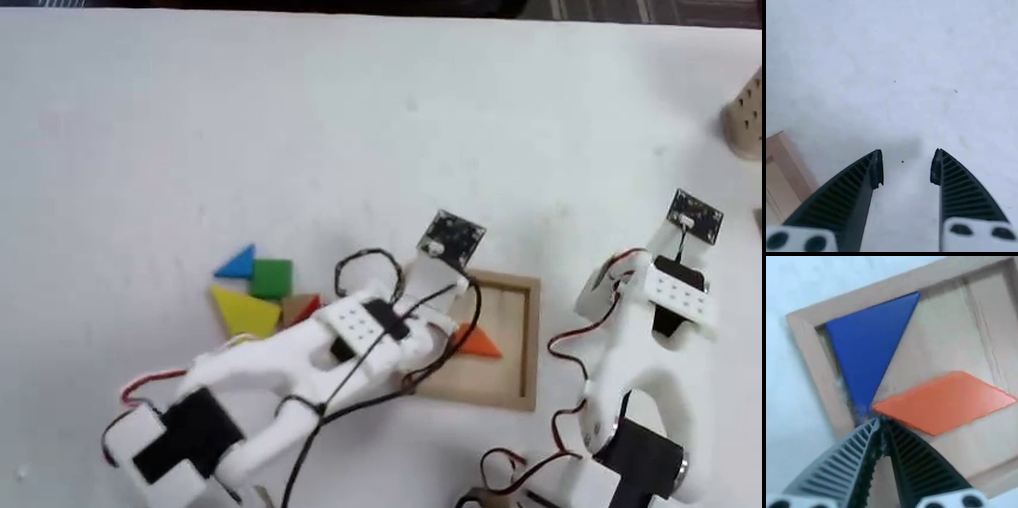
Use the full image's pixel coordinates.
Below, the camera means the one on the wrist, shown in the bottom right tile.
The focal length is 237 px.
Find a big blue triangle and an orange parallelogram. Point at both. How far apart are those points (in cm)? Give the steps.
Big blue triangle: pixel (868, 345), depth ≈ 12.7 cm
Orange parallelogram: pixel (946, 402), depth ≈ 13.3 cm
Gap across the image ≈ 5.3 cm
Depth gap = 13.3 - 12.7 = 0.6 cm
Distance = √(gap across the image² + depth gap²) = √(5.3² + 0.6²) = 5.3 cm
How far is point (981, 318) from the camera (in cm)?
13.8
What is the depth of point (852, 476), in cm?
8.7
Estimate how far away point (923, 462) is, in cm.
9.5
